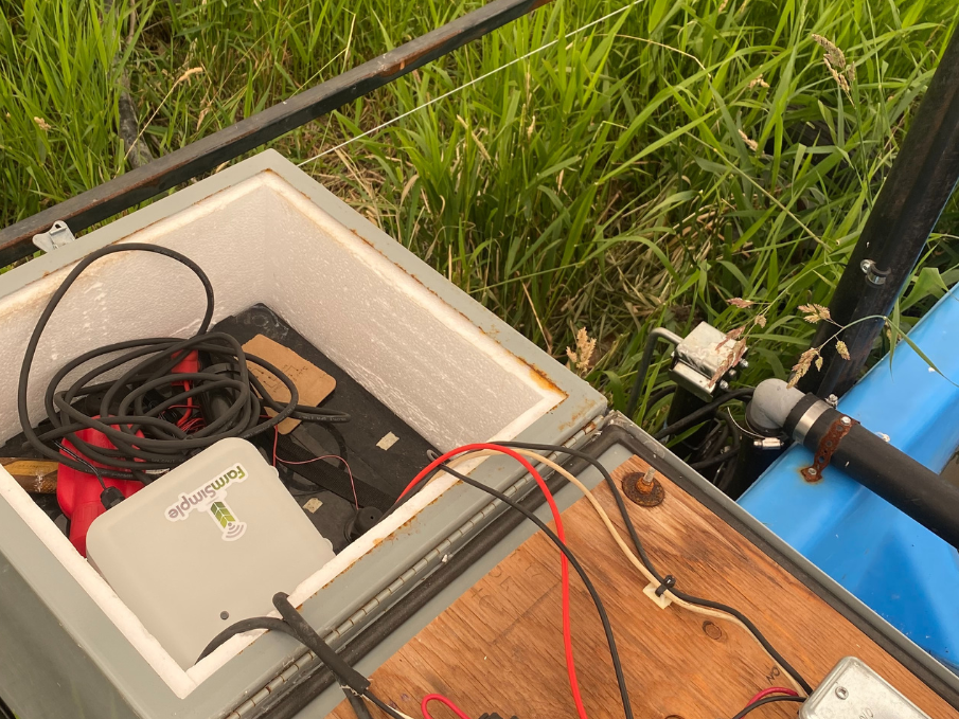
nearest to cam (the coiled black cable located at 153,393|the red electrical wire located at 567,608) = red electrical wire
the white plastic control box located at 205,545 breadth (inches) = 6
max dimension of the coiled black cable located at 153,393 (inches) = 11
